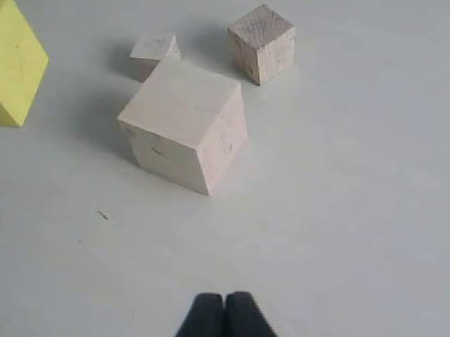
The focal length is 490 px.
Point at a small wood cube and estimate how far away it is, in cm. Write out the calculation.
Position in the image: (261, 37)
Edges: (233, 62), (293, 25)
Apparent size = sqrt((293 - 233)^2 + (62 - 25)^2) = 70 px
True size ≈ 7.7 cm
Distance from the camera = focal length * true size / apparent size = 490 * 7.7 / 70 = 53.9 cm
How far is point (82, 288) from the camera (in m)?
0.433
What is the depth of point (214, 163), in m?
0.445
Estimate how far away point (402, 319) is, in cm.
38.0
